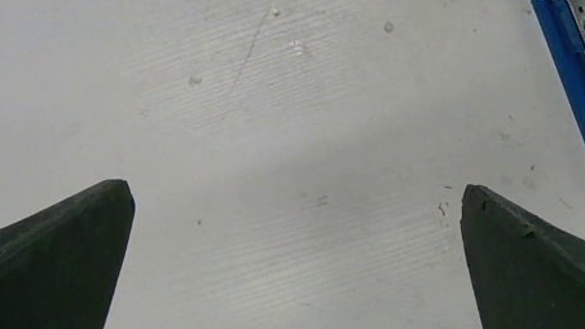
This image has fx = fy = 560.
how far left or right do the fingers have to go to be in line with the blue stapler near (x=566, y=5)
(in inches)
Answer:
Roughly 6.4 in right for the blue stapler near (x=566, y=5).
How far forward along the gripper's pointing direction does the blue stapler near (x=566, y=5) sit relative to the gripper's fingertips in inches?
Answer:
Estimated 8.1 in.
